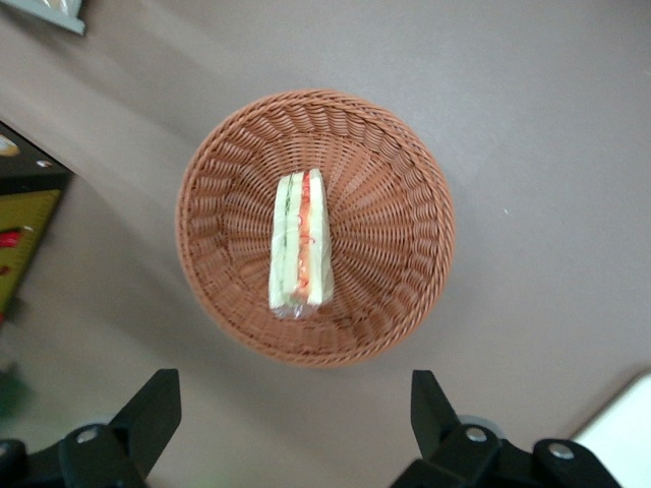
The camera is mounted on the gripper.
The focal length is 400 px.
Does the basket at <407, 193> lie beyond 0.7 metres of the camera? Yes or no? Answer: No
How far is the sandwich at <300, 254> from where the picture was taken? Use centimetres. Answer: 36.7 centimetres
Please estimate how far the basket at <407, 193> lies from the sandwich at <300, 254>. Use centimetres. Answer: 14.2 centimetres
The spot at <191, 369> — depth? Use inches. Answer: 20.9 inches
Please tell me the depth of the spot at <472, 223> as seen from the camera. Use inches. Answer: 17.2 inches
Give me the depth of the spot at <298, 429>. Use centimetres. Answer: 53.2 centimetres
